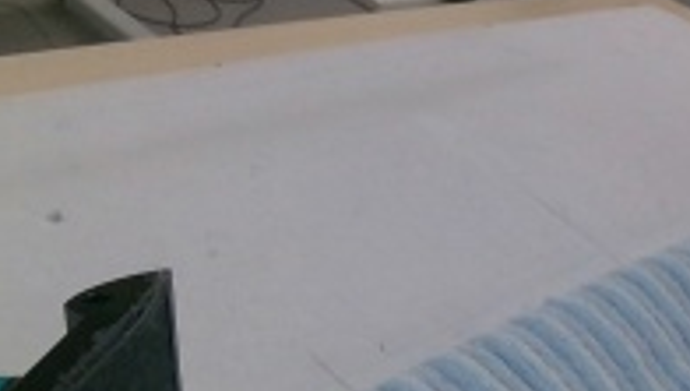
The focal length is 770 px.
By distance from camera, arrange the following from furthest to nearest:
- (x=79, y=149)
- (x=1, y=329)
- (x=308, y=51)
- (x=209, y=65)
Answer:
(x=308, y=51) > (x=209, y=65) > (x=79, y=149) > (x=1, y=329)

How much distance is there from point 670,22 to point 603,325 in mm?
413

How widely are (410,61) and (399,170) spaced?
123 mm

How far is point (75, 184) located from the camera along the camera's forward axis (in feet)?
0.99

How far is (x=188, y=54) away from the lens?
1.376 feet

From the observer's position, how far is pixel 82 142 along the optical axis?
1.072ft

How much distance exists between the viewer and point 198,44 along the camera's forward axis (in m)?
0.43

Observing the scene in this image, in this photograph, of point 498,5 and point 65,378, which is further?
point 498,5

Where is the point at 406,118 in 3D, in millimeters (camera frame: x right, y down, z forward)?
(32, -38, 392)

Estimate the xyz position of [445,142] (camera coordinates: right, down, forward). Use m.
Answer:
(0.049, -0.025, 0.375)

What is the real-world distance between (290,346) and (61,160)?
5.23 inches

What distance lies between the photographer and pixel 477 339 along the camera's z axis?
254 mm

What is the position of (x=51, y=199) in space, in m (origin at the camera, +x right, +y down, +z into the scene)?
(-0.109, 0.002, 0.291)

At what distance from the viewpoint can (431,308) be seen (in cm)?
27.1

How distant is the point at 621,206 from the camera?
0.35 metres

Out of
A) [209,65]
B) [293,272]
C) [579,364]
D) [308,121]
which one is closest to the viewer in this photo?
[579,364]

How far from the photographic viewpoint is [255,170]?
1.078 ft

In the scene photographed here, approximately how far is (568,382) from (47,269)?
0.584 feet

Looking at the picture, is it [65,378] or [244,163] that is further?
[244,163]

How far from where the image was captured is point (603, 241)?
32.6cm

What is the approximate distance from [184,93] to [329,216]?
0.367 ft

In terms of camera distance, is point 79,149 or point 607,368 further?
point 79,149

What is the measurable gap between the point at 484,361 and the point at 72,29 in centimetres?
185.0
